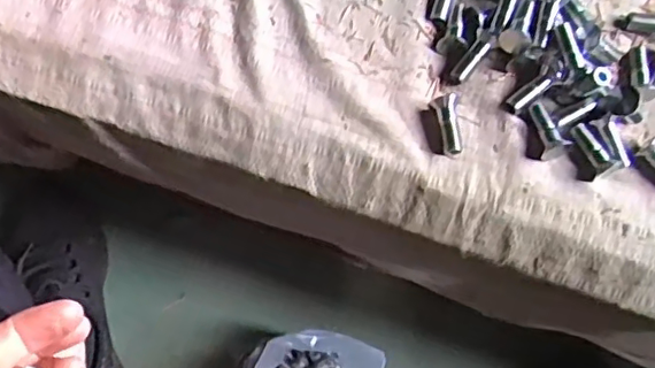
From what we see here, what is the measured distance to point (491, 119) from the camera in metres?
0.412

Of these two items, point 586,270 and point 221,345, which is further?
point 221,345

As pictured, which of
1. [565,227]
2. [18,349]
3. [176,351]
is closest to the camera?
[18,349]

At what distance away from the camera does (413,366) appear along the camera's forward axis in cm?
65.6

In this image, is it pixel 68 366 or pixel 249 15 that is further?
pixel 249 15

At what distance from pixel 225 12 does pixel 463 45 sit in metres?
0.155

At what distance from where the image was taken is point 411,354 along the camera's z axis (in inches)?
25.91

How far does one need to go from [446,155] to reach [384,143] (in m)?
0.039

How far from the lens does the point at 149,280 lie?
669mm

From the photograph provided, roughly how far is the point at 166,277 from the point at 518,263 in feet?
1.271

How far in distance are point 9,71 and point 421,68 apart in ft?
0.843

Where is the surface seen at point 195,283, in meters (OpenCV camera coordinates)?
(-0.136, 0.103, 0.678)

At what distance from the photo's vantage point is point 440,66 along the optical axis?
42.3 centimetres

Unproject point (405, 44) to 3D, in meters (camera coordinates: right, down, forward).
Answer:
(0.050, -0.090, 0.423)

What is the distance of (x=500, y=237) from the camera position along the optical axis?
40.7 centimetres

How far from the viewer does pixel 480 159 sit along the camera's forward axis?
0.403 meters

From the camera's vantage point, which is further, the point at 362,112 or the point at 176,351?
the point at 176,351

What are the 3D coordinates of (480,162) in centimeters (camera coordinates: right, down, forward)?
(9.4, -1.3, 40.2)

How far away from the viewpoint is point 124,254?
0.662m

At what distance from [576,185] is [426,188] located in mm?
93

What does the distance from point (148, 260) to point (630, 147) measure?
463mm

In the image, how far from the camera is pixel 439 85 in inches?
16.58

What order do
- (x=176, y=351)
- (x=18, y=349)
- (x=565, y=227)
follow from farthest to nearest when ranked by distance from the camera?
(x=176, y=351), (x=565, y=227), (x=18, y=349)
